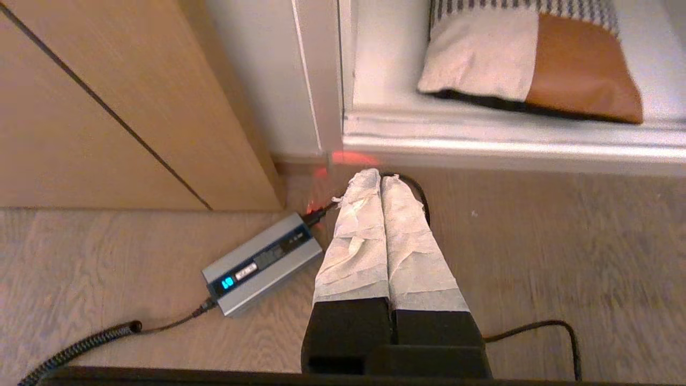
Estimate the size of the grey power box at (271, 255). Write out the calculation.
Physical size ≈ 21.0 cm
Edge pixels: (212, 295), (309, 230)
Size in the image = √((309 − 212)² + (295 − 230)²) = 117 px
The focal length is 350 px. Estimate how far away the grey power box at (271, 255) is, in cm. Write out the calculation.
Depth = focal length × physical size ÷ size in the image = 350 × 21.0 ÷ 117 = 62.8 cm
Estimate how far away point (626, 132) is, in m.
0.72
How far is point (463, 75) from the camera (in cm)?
65.4
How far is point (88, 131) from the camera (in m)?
0.47
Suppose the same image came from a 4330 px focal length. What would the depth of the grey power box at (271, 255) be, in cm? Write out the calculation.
Depth = focal length × physical size ÷ size in the image = 4330 × 21.0 ÷ 117 = 777.2 cm
